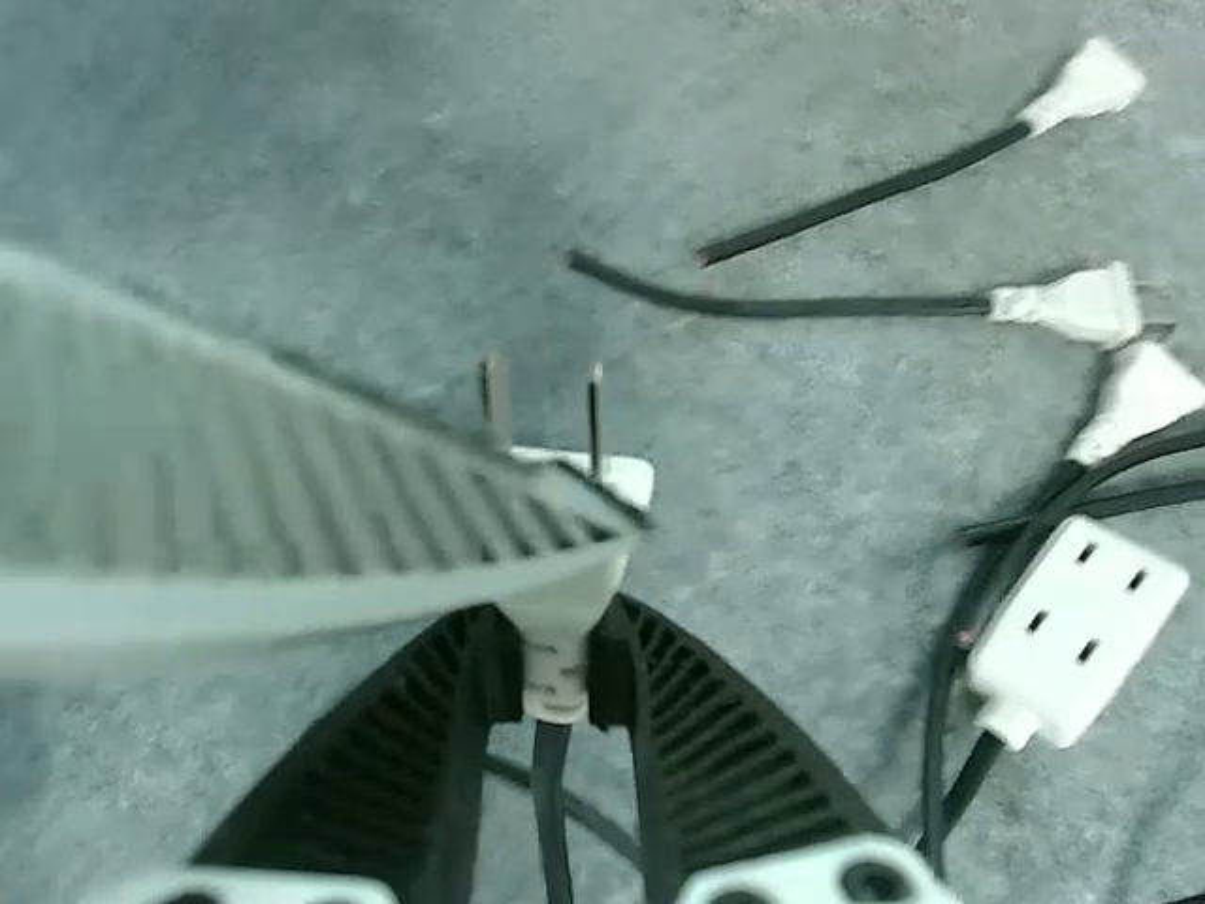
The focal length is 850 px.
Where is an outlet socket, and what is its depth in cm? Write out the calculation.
Location: (1074, 629)
Endpoints: (996, 734), (1133, 542)
Apparent span = √((1133 - 996)² + (734 - 542)²) = 236 px
True span ≈ 5.7 cm
Depth = focal length × true span / apparent span = 850 × 5.7 / 236 = 20.5 cm
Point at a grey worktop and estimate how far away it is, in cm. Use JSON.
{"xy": [285, 151], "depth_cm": 24.4}
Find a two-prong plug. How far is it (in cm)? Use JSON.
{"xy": [560, 675], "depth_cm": 12.0}
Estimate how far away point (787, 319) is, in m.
0.239
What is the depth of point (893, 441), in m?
0.229
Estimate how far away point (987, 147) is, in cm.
26.1
